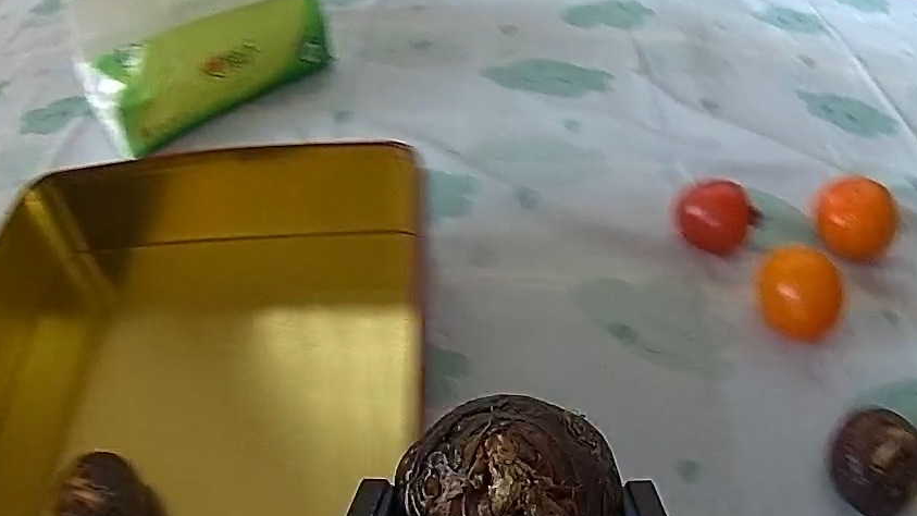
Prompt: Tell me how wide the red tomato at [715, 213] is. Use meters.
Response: 0.032 m

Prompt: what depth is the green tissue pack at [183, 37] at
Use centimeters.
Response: 29.3 cm

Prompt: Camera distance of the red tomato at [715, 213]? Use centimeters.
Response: 26.3 cm

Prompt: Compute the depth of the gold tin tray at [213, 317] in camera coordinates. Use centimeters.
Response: 24.7 cm

